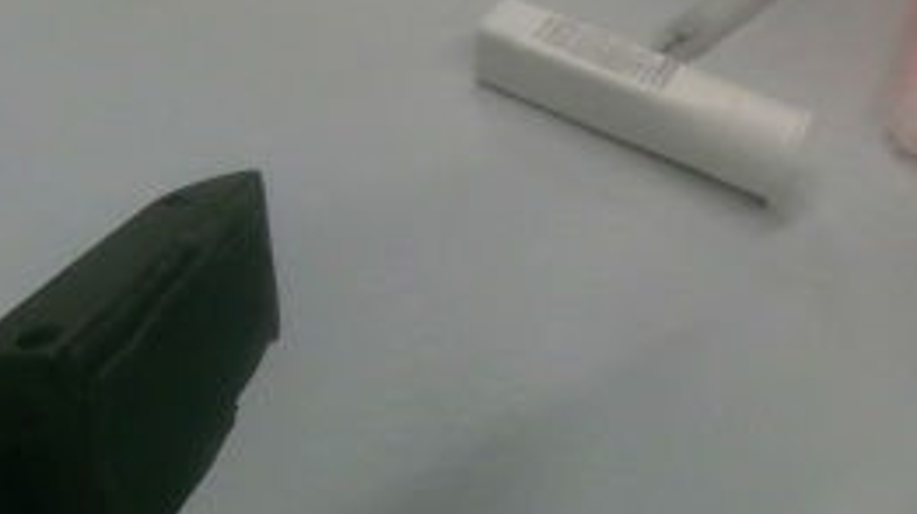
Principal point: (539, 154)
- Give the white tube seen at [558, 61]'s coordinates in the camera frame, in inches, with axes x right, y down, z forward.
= (0.2, -1.0, 7.8)
